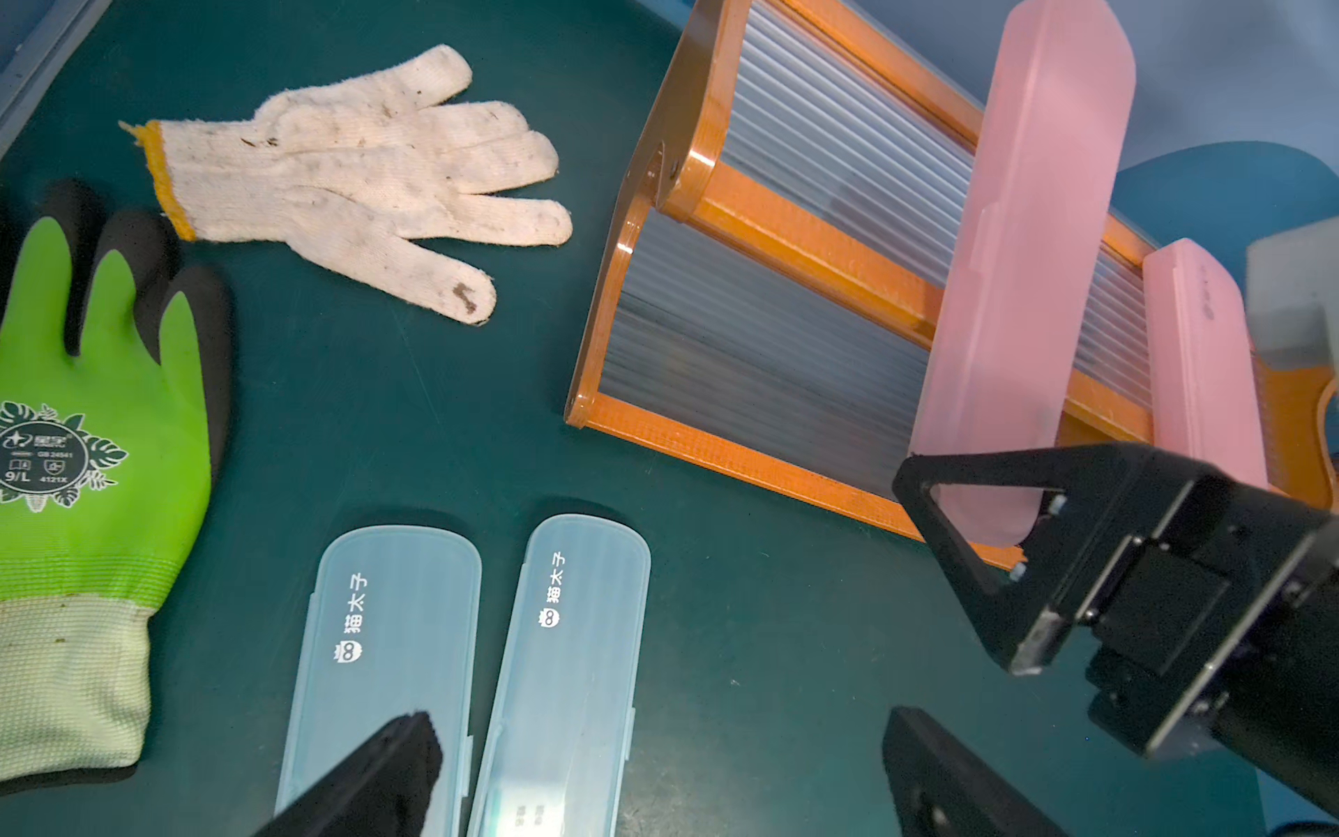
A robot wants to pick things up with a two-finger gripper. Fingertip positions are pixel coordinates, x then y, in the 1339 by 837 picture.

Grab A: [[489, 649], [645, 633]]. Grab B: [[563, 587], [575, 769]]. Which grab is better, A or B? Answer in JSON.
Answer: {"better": "A", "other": "too_narrow"}

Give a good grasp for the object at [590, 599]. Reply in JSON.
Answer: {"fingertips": [[488, 644], [646, 649]]}

